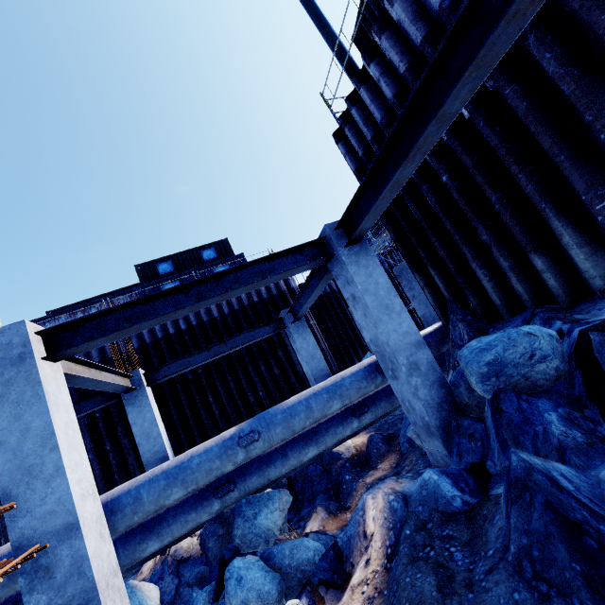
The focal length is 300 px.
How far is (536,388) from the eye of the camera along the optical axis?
3393mm

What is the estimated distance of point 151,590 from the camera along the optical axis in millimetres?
5379

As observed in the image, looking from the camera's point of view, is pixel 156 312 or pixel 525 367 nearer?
pixel 525 367

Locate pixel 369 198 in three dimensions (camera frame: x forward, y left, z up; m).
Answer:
(4.35, -0.96, 1.49)

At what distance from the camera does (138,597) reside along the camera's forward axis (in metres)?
5.10

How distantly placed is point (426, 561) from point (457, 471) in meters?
1.26

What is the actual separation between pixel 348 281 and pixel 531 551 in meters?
3.82

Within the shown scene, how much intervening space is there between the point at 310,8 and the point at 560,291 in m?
9.34

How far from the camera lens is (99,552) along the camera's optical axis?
3.41m

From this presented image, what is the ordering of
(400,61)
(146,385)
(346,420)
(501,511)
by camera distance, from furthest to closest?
1. (146,385)
2. (346,420)
3. (400,61)
4. (501,511)

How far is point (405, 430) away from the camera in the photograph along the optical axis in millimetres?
6746

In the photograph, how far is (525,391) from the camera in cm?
345

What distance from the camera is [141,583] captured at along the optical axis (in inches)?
212

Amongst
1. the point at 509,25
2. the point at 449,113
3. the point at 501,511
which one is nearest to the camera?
the point at 509,25

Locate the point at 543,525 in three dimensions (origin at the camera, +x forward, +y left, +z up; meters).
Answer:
(2.04, -1.63, -1.50)

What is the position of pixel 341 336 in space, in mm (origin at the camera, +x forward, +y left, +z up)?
(19344, -2509, -2146)

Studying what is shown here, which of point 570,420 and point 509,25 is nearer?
point 509,25

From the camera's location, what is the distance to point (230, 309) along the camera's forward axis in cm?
1438

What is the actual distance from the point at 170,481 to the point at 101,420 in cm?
869

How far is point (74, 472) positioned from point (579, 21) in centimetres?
779

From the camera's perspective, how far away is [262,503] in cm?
618

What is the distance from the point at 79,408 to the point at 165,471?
14.6 ft

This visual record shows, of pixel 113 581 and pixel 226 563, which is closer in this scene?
pixel 113 581
